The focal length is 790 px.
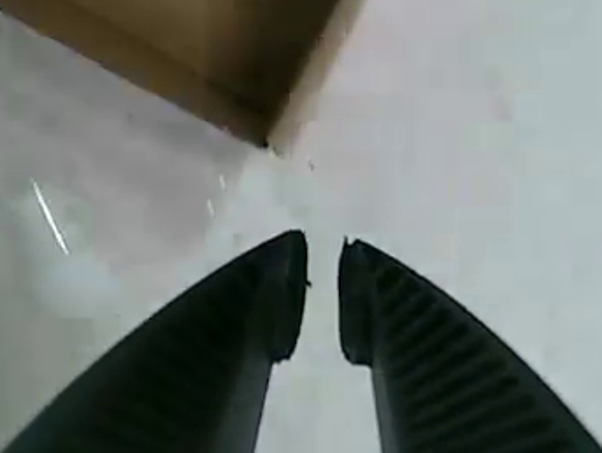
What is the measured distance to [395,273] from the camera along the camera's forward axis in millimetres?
129

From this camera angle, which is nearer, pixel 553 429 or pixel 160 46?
pixel 553 429

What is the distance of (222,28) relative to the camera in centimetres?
24.5

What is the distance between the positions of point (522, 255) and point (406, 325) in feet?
0.46

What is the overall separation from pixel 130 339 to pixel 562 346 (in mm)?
175

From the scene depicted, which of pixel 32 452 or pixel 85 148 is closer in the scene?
pixel 32 452

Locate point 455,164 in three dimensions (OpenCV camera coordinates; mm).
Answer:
(48, -19, 242)

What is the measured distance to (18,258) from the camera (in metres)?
0.26

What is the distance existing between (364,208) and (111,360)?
0.486ft

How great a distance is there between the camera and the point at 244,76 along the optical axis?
246 millimetres

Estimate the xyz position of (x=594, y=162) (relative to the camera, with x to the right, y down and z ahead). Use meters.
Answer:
(0.090, -0.020, 0.237)

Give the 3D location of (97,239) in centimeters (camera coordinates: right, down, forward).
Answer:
(-6.5, 0.4, 26.1)

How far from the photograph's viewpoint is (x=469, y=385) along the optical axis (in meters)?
0.10

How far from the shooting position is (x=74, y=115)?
254 mm

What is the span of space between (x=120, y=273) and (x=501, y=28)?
0.14 m

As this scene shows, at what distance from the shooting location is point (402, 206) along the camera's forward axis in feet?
0.81

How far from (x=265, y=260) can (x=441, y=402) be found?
4.3cm

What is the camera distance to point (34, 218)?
0.857 feet

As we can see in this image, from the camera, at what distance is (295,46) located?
243 millimetres

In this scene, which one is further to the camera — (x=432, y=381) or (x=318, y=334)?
(x=318, y=334)

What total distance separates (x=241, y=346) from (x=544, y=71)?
16.1 centimetres
